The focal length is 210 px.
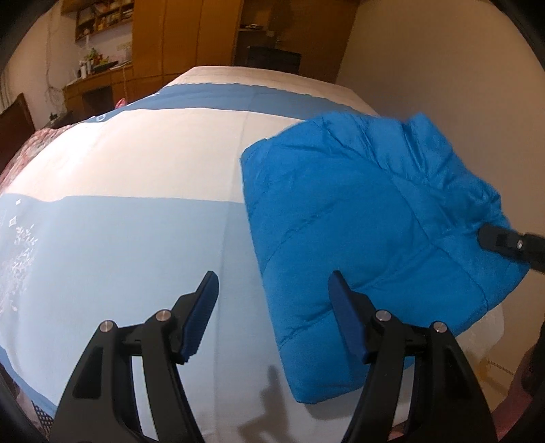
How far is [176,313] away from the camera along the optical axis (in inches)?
2.82

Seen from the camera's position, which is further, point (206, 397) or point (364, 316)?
point (206, 397)

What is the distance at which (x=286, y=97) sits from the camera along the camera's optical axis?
2.072 ft

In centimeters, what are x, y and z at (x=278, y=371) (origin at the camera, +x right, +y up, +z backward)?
(0.4, -13.3, -15.4)

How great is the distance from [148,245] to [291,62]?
5.631ft

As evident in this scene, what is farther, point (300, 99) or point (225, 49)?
point (225, 49)

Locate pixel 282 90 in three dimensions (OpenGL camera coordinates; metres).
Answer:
(0.034, 0.517, -0.693)

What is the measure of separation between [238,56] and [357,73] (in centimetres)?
130.0

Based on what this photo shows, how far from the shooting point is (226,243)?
0.235 m

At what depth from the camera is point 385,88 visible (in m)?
1.320

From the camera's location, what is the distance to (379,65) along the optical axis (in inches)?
52.00

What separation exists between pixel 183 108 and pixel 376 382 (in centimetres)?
60.9

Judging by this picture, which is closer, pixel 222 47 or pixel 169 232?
pixel 169 232

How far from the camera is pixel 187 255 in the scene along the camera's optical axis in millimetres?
211

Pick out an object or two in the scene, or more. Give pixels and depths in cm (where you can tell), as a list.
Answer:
- beige wall (442,68)
- blue quilted jacket (357,218)
- bed (143,191): 26.3 cm
- desk (99,89)

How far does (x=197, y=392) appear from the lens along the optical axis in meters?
0.126

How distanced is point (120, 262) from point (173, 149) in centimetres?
23.7

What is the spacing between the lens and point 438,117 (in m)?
0.834
